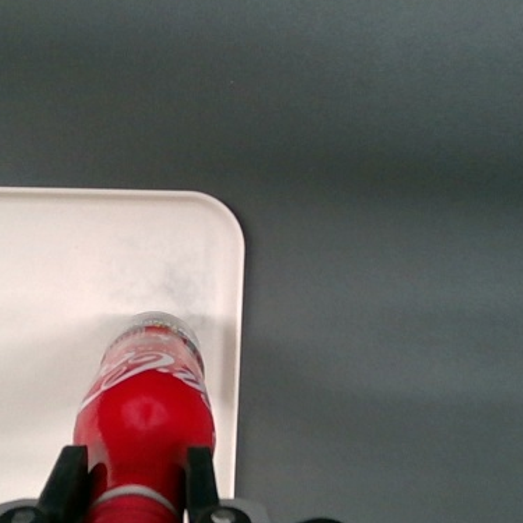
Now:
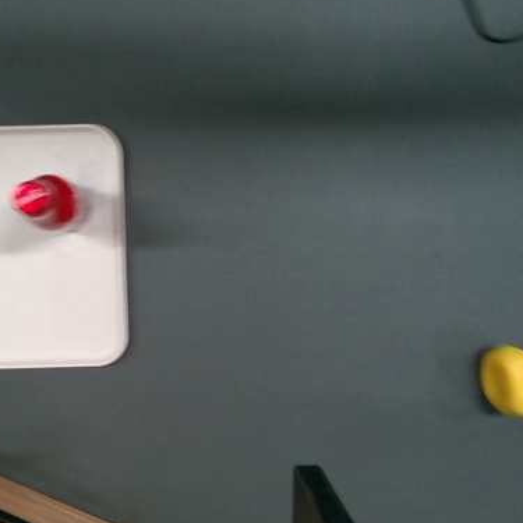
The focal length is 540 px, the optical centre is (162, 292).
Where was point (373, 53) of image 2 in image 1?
out of view
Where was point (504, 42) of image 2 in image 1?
out of view
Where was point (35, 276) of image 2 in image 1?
hidden
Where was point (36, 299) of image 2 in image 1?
hidden
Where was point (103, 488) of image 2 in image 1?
out of view
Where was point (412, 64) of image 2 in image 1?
out of view
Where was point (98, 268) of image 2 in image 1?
hidden
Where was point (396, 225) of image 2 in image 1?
out of view
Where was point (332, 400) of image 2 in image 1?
out of view
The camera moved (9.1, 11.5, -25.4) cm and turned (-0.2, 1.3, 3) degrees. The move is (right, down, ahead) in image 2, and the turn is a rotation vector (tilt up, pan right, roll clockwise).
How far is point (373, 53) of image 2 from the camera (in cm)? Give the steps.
Same point in image 1: out of view, so can't triangulate
Depth by eye ≈ 58.9 cm
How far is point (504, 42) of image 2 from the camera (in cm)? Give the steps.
Same point in image 1: out of view, so can't triangulate
Depth by eye ≈ 59.2 cm
